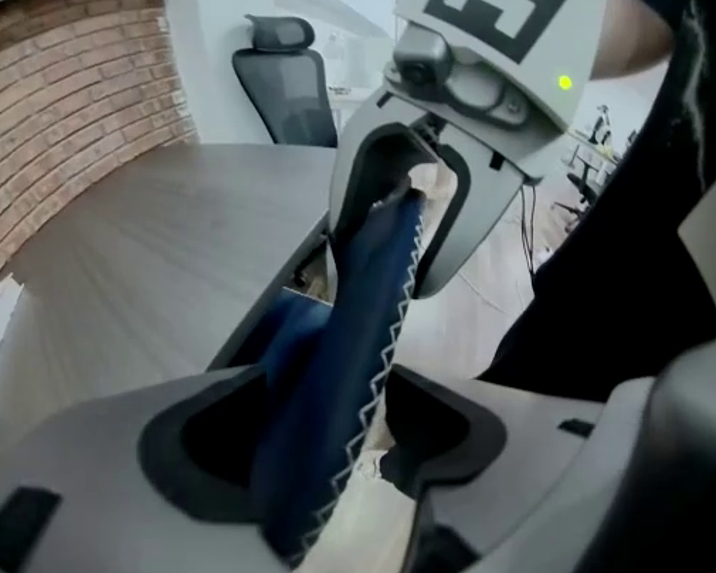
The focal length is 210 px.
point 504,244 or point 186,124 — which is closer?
point 186,124

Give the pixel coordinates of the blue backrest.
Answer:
[352,329]

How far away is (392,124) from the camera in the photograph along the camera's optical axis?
0.100m

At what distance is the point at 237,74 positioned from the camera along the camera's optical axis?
1.348 feet

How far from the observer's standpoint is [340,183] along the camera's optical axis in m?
0.112

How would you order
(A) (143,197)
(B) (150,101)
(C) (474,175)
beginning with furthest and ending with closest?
(B) (150,101) → (A) (143,197) → (C) (474,175)

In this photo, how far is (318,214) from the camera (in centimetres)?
23.7

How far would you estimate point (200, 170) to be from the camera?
1.015 feet

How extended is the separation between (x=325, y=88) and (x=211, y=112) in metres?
0.543

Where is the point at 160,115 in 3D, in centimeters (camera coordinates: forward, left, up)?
(41.3, 67.8, 60.1)

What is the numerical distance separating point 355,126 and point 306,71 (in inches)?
38.72

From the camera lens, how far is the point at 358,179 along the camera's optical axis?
111 millimetres

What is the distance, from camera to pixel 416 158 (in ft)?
0.460

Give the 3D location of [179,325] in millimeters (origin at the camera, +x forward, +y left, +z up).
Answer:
(140, 146, -36)

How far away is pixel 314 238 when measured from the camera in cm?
23.0

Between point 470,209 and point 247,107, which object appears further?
point 247,107

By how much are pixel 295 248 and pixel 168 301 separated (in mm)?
134

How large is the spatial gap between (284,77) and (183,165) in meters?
0.578
